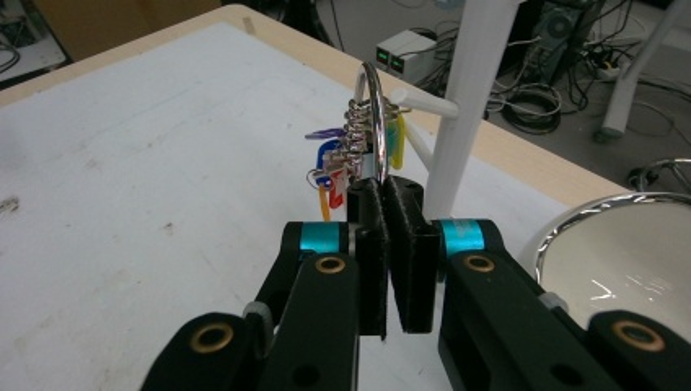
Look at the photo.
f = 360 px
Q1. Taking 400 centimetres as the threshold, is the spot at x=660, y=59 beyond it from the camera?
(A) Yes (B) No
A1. B

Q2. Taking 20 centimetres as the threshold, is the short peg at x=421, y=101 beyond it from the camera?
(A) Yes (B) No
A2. B

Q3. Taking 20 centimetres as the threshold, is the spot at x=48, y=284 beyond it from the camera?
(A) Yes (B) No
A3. A

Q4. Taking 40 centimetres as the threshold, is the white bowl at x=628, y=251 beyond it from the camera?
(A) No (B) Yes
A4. A

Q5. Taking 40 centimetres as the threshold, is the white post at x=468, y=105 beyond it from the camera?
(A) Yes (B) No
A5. B

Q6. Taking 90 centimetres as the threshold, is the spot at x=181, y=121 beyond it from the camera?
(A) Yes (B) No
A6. B

